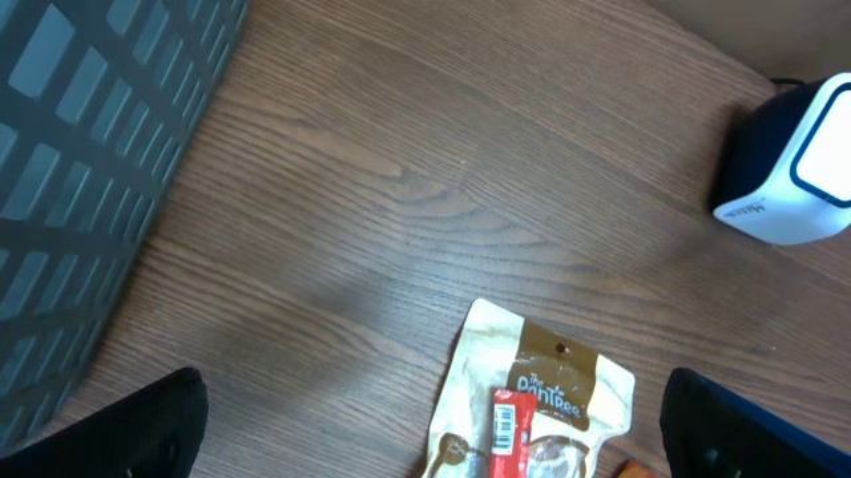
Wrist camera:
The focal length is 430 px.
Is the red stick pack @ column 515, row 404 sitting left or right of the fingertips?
right
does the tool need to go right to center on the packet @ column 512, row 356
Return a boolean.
true
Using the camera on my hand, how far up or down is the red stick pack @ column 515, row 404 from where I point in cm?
Around 16.7 centimetres down, I think.
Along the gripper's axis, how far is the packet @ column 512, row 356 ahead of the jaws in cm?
Around 18.2 centimetres to go.
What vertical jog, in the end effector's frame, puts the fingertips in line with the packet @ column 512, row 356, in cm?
The gripper should go 14.9 centimetres down.
